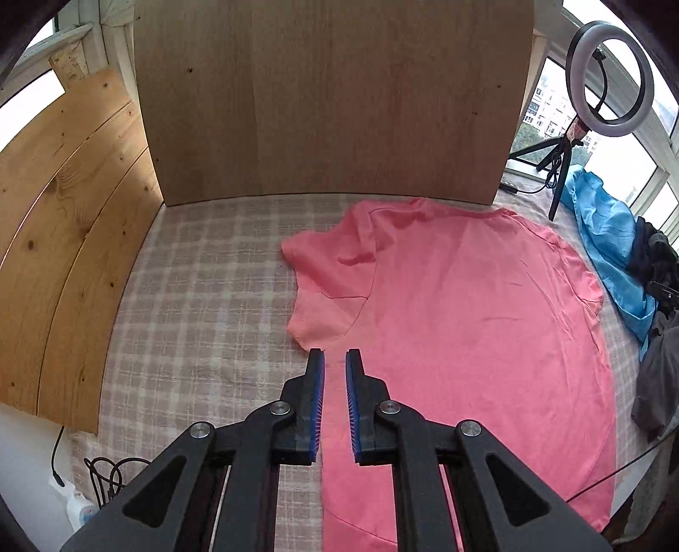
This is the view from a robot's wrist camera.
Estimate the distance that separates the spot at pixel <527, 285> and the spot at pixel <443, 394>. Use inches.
The distance is about 8.2 inches.
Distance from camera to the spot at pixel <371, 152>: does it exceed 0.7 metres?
no
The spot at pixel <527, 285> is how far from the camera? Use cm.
Its depth is about 29.2 centimetres.
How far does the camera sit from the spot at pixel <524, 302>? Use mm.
Estimated at 276 millimetres.
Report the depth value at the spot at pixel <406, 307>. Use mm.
It's 266 millimetres away.
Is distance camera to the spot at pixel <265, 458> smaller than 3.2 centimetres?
no
